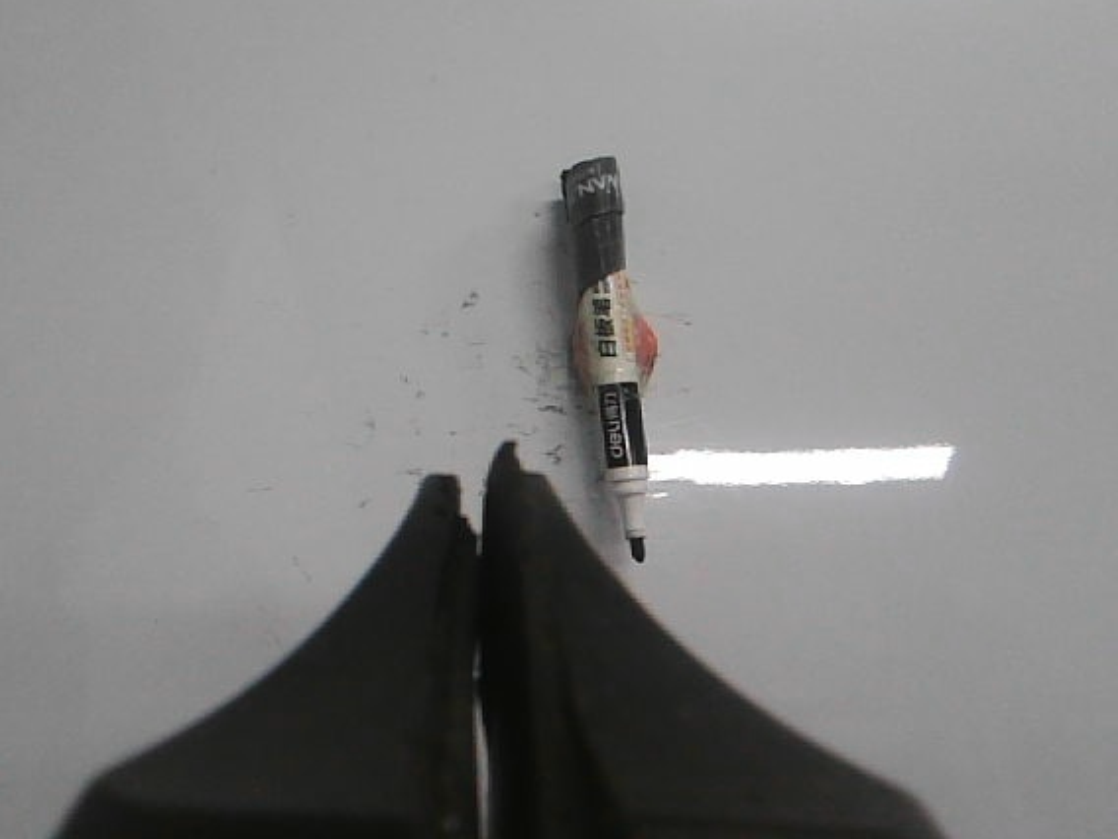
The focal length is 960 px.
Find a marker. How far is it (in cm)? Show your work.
Location: (613, 341)
Edge pixels: (574, 165), (647, 490)
Size in the image = √((647 − 574)² + (490 − 165)²) = 333 px
True size ≈ 11.3 cm
Distance from the camera = focal length × true size ÷ size in the image = 960 × 11.3 ÷ 333 = 32.6 cm
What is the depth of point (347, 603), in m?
0.09
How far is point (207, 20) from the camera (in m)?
0.38
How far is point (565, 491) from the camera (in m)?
0.34
